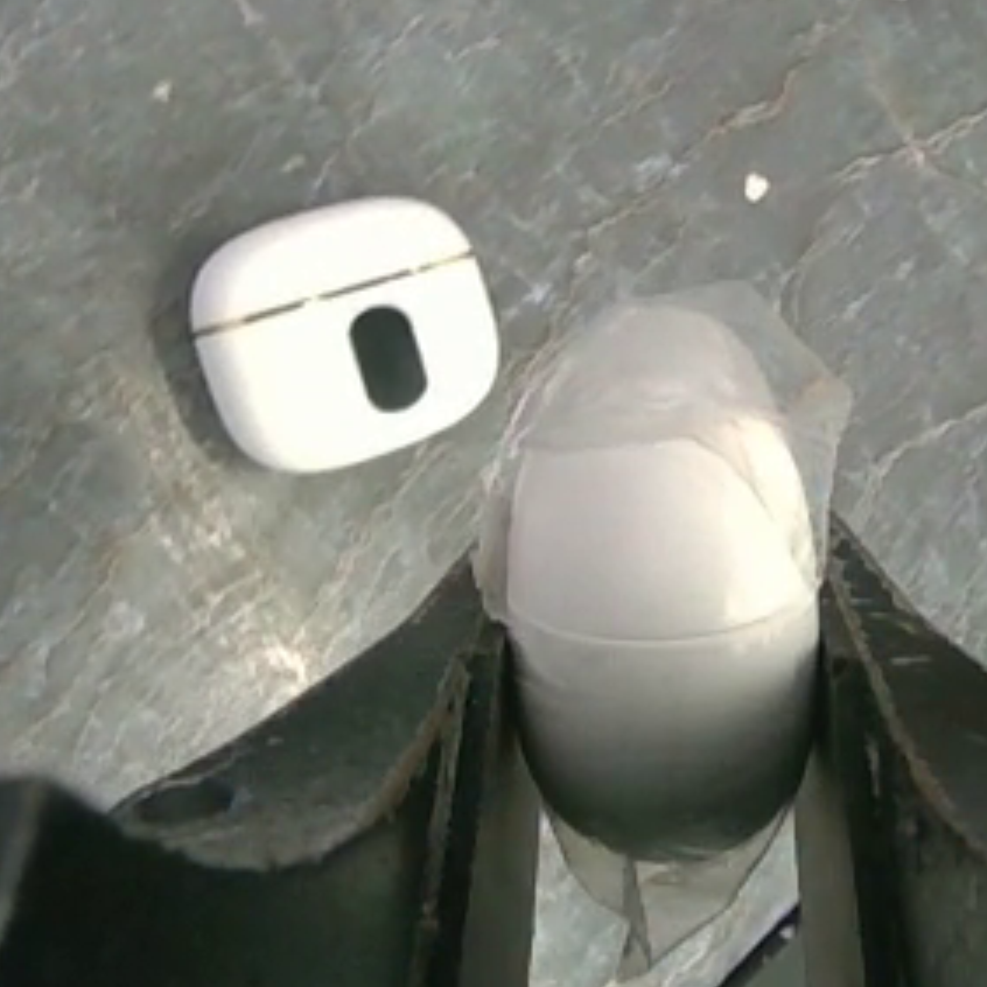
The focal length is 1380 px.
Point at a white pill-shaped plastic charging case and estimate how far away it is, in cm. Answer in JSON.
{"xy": [344, 327], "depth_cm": 23.6}
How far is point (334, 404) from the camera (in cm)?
23.5
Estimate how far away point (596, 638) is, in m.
0.096
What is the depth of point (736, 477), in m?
0.106
